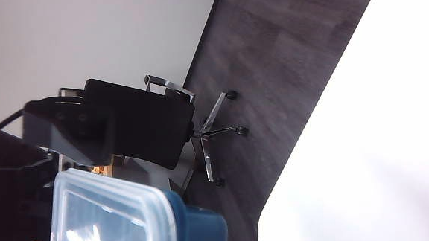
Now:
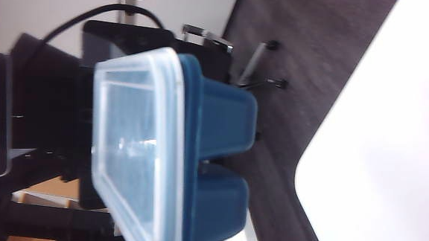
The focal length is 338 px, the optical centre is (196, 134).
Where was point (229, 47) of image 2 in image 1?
[191, 97]
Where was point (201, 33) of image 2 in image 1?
[163, 84]
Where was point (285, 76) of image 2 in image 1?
[245, 124]
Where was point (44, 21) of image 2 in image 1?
[3, 73]
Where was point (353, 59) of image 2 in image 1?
[306, 109]
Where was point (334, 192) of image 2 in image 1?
out of view
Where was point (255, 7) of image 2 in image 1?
[214, 60]
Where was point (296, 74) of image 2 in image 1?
[255, 123]
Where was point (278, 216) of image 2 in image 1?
out of view
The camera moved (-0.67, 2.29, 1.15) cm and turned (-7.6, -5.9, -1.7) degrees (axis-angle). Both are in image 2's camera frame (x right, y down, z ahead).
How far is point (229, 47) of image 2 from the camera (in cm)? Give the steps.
Match in image 1: (191, 97)
Lens distortion: small
Corrected for the turn = (191, 97) rotated by (7.6, 5.9, 1.7) degrees = (228, 51)
Shift in y = 51 - 47 = 4 px, too small to triangulate
Depth ≈ 255.4 cm
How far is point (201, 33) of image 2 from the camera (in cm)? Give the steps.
Match in image 1: (163, 84)
Lens distortion: small
Corrected for the turn = (163, 84) rotated by (7.6, 5.9, 1.7) degrees = (200, 37)
Shift in y = 37 - 33 = 4 px, too small to triangulate
Depth ≈ 244.4 cm
